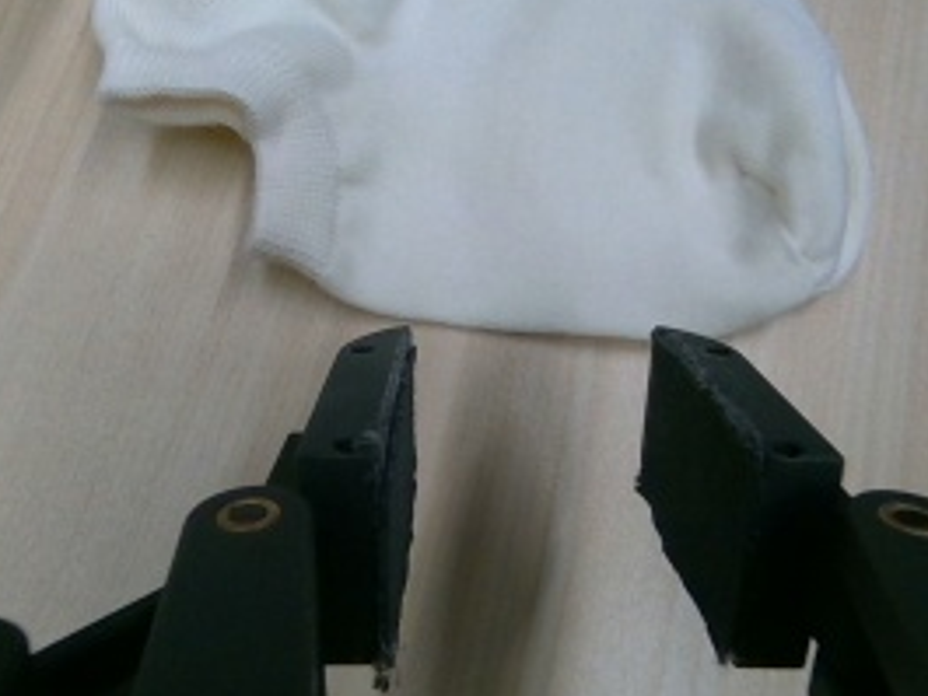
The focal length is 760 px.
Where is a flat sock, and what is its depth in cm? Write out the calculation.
Location: (548, 145)
Edges: (104, 83), (869, 174)
Apparent span = √((869 − 104)² + (174 − 83)²) = 770 px
Actual span ≈ 15.3 cm
Distance = focal length × actual span / apparent span = 760 × 15.3 / 770 = 15.1 cm
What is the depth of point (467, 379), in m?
0.139
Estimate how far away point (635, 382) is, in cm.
14.1
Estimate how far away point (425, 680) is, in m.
0.126
